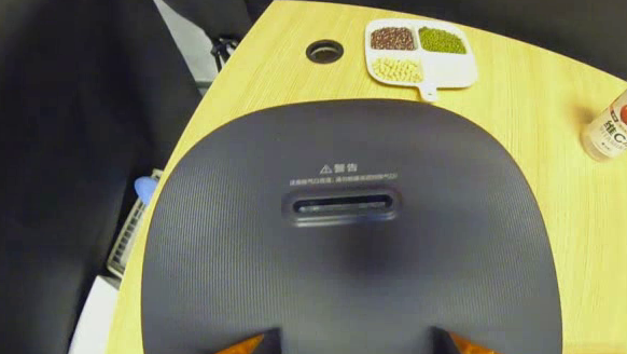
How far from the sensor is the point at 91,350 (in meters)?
0.771

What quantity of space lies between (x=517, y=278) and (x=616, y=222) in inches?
14.05

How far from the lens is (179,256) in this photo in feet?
0.536

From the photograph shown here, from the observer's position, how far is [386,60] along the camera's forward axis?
47.5 cm

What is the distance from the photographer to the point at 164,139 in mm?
1121

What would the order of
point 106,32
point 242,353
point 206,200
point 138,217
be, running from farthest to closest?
point 138,217
point 106,32
point 206,200
point 242,353

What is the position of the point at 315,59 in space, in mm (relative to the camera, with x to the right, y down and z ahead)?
(-1, -209, 516)

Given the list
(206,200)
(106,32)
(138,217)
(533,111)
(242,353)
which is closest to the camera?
(242,353)

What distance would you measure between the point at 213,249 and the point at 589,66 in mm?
700

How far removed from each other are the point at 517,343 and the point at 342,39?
54.2cm

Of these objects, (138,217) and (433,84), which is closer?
(433,84)

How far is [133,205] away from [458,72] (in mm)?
1023

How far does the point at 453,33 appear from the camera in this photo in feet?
1.609

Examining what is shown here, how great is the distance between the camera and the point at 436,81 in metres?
0.446

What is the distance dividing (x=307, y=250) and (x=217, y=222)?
49mm

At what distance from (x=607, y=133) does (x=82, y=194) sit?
1085mm

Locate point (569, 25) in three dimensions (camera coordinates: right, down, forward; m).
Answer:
(0.433, -0.321, 0.428)

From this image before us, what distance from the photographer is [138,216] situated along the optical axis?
3.499 ft

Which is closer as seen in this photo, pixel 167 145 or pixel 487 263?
pixel 487 263

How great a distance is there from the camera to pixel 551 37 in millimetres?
474

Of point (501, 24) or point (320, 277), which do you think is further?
point (501, 24)

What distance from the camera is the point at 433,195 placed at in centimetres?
16.5

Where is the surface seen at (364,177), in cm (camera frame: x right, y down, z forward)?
(2.6, 0.0, 17.2)
